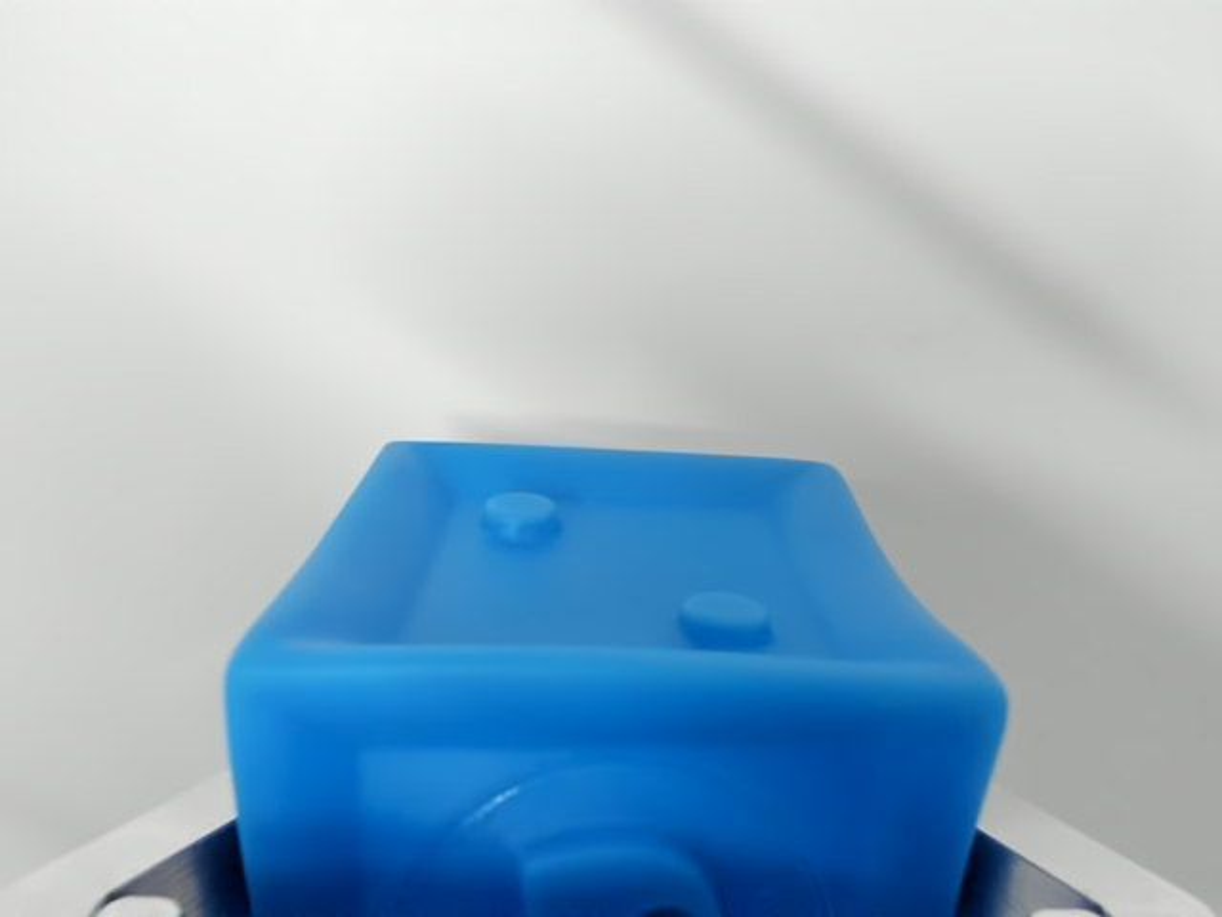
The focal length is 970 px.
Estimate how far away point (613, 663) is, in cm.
7.0
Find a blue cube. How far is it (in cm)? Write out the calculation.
Location: (558, 682)
Edge pixels: (228, 680), (997, 680)
Size in the image = 997 - 228 = 769 px
Physical size ~ 5.6 cm
Depth = focal length * physical size / size in the image = 970 * 5.6 / 769 = 7.1 cm
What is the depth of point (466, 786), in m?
0.072
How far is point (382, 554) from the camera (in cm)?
8.6
